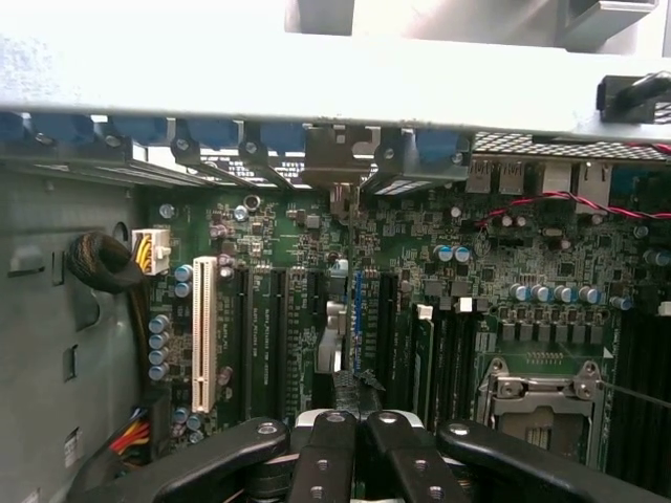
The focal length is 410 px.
**So which is further, the spot at pixel 93,58 or the spot at pixel 216,410? Return JSON.**
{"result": "spot at pixel 216,410"}

**Compare the depth of the spot at pixel 401,26 and the spot at pixel 393,442; which is closer to the camera? Return JSON.**
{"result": "spot at pixel 393,442"}

**quick q: the spot at pixel 529,130 under 4 cm from the cam? Return JSON.**
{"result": false}

**Compute the norm of the vector from the spot at pixel 393,442 to the spot at pixel 216,410. Use centimeters. Return JSON.**
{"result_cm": 17.4}

**So how far away from us is the spot at pixel 74,90 in this picture, in centimeters? Return JSON.**
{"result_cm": 8.0}

**Determine whether the spot at pixel 85,160 is located at a distance greater than 5 cm from the camera. Return JSON.**
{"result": true}

